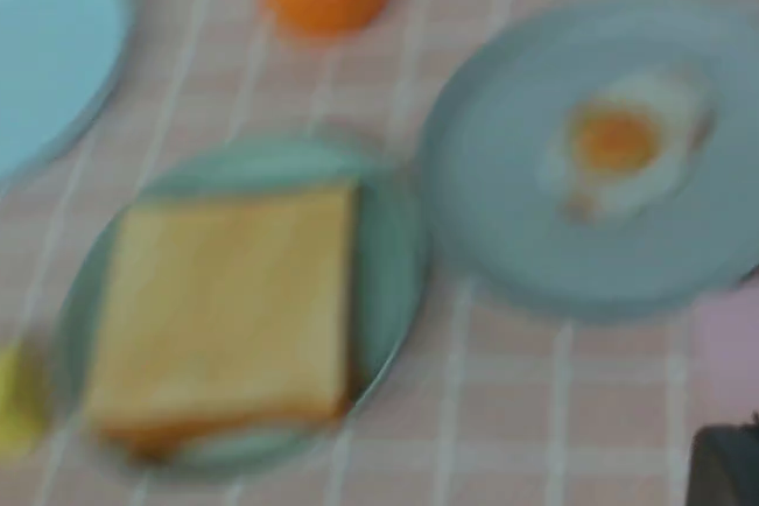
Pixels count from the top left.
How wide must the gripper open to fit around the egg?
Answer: My estimate is 8.9 cm.
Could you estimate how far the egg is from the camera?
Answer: It's about 50.7 cm away.
